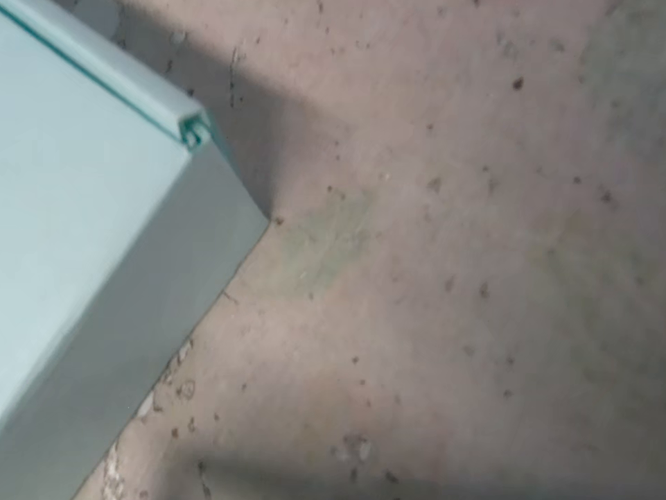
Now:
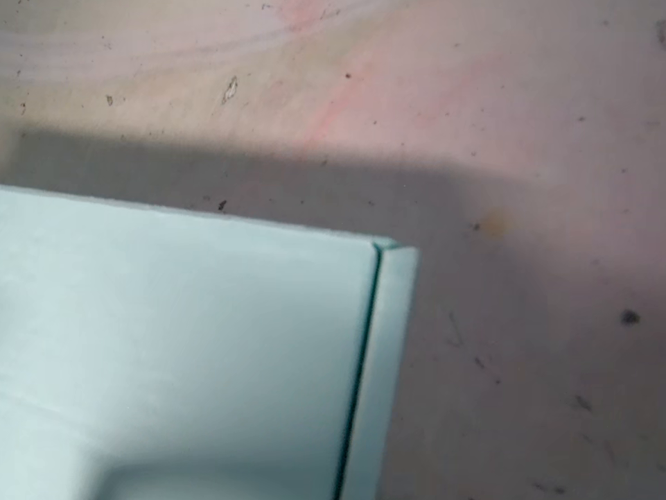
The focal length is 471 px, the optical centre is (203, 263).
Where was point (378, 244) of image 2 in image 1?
moved
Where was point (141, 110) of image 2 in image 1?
out of view
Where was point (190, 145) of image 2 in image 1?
out of view
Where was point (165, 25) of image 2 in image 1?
out of view
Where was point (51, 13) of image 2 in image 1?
out of view
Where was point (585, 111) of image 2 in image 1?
out of view
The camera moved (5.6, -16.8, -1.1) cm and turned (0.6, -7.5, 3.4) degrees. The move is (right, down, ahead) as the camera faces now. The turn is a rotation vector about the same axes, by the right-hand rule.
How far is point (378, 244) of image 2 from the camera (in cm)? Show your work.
Match in image 1: it moved, so can't triangulate
Depth by eye ≈ 8.8 cm
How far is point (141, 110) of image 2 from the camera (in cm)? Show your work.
Match in image 1: out of view, so can't triangulate
Depth by eye ≈ 16.5 cm
